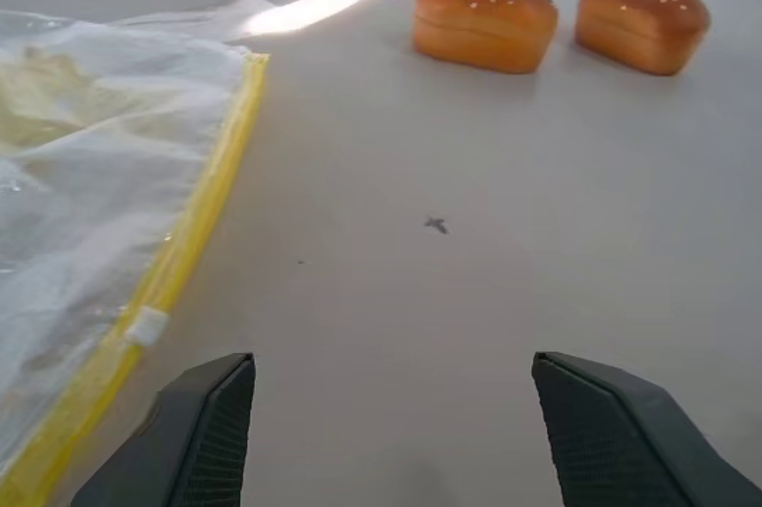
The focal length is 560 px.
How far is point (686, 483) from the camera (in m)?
0.061
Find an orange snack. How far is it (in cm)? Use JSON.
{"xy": [498, 27], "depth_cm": 29.6}
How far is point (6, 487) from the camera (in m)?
0.122
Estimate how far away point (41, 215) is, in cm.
17.2
